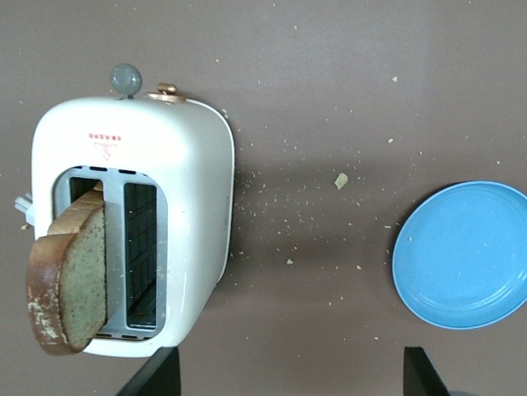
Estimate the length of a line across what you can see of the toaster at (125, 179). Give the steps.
Actual span: about 24.2 cm
Edges: (109, 354), (136, 70)
Span in pixels = sqrt((136 - 109)^2 + (354 - 70)^2) = 285 px
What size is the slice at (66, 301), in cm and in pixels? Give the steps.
Actual span: about 10.2 cm
Edges: (66, 210), (66, 354)
Span in pixels = 354 - 210 = 144 px
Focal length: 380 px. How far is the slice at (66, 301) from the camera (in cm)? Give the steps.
Depth = focal length * actual span / span in pixels = 380 * 10.2 / 144 = 26.9 cm
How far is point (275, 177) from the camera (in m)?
0.458
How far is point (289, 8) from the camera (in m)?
0.410
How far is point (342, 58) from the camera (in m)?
0.426
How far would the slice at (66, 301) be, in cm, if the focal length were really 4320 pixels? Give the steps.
Depth = focal length * actual span / span in pixels = 4320 * 10.2 / 144 = 306.0 cm
